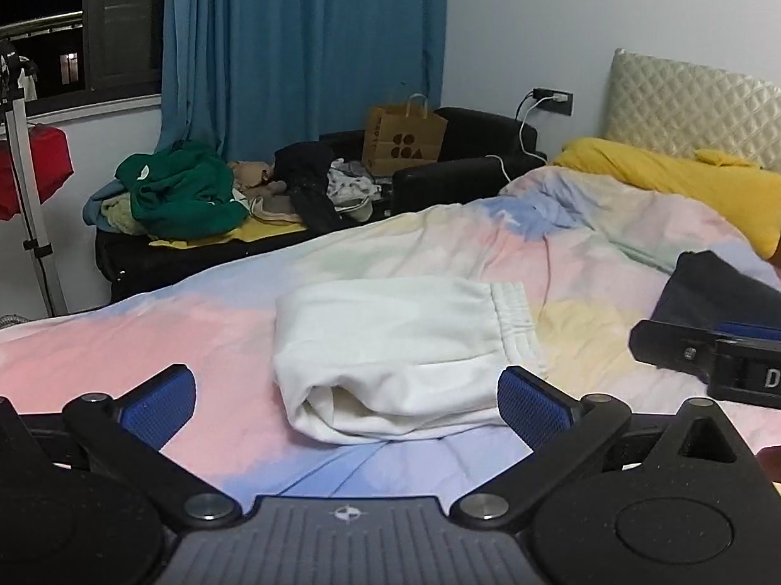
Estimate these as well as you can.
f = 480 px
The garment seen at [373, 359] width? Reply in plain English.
29.9 centimeters, roughly.
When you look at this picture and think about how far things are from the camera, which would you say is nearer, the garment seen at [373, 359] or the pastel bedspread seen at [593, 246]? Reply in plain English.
The garment is in front.
